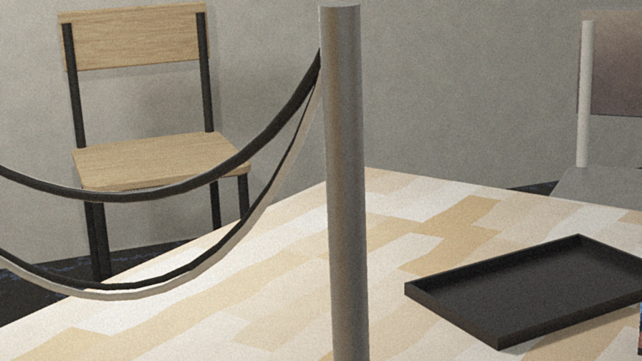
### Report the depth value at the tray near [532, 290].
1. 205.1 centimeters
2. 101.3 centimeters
2.

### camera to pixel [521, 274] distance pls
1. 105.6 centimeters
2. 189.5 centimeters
1.

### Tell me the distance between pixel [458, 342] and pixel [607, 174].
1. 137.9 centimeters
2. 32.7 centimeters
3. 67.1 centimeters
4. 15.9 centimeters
1.

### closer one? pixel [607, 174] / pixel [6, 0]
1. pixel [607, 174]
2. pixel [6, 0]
1.

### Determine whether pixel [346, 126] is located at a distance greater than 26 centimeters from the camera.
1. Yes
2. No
1.

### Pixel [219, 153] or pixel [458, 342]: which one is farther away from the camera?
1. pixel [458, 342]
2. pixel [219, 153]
2.

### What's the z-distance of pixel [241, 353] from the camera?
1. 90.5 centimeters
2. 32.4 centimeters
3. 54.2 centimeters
1.

